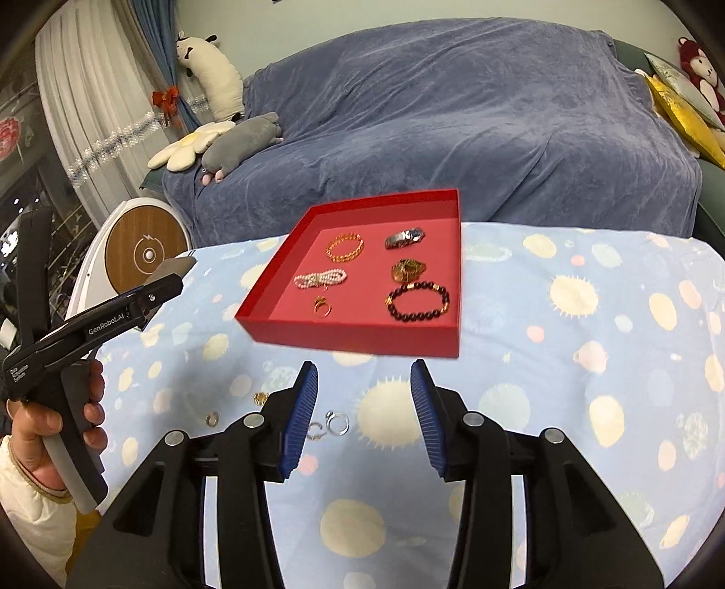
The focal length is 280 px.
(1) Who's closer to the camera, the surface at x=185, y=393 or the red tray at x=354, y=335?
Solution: The red tray at x=354, y=335 is nearer.
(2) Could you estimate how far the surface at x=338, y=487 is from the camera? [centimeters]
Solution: The surface at x=338, y=487 sits about 18.4 centimeters away.
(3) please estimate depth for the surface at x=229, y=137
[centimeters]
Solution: Roughly 101.0 centimeters.
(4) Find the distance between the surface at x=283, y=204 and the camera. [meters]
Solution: Roughly 0.929 meters from the viewpoint.
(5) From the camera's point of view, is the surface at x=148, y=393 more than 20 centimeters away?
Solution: yes
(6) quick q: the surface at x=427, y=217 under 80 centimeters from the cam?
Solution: yes
